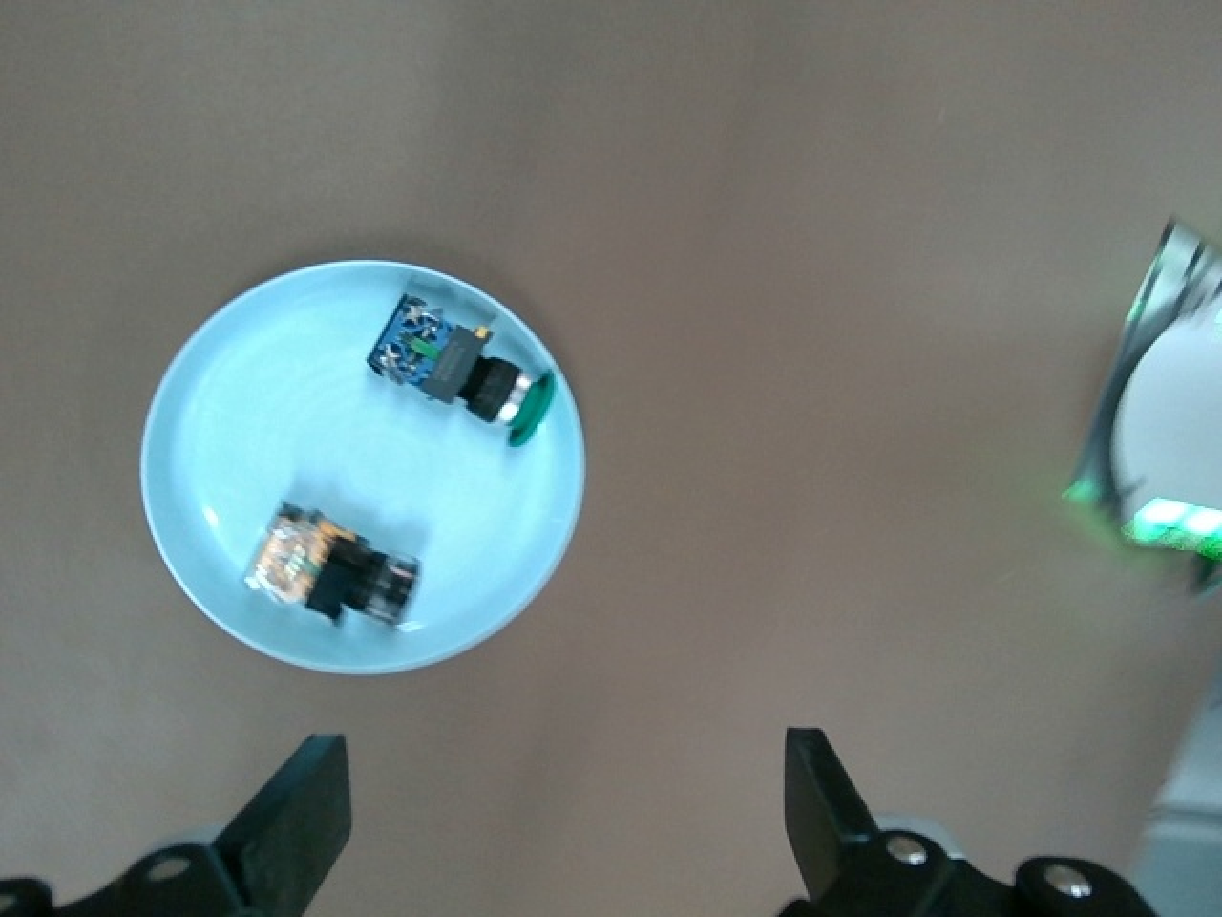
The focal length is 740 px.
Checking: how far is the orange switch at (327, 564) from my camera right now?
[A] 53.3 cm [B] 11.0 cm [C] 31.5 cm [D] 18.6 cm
C

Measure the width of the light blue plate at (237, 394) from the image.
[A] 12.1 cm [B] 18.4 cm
B

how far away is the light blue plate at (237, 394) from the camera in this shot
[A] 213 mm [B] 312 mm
B

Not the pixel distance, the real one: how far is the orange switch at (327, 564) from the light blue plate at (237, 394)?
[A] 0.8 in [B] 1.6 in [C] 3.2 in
C

